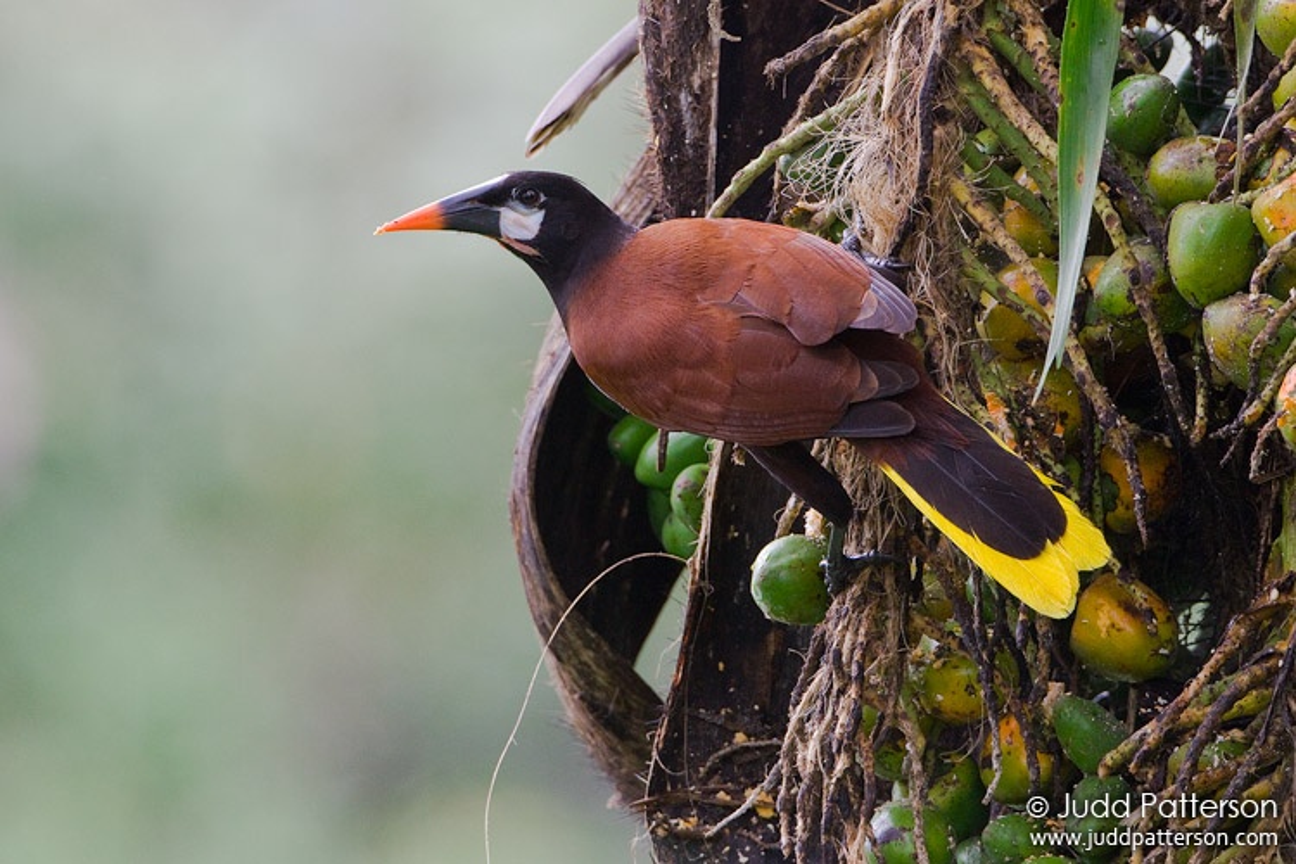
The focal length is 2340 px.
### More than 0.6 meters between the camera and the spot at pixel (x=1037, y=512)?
yes

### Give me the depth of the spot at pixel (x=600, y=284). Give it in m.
1.333 meters

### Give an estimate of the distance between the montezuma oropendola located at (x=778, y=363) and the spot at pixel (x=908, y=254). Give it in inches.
3.9 inches

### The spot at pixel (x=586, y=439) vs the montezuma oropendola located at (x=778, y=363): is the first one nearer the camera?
no

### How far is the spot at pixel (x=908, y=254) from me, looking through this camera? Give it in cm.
117.8 centimeters

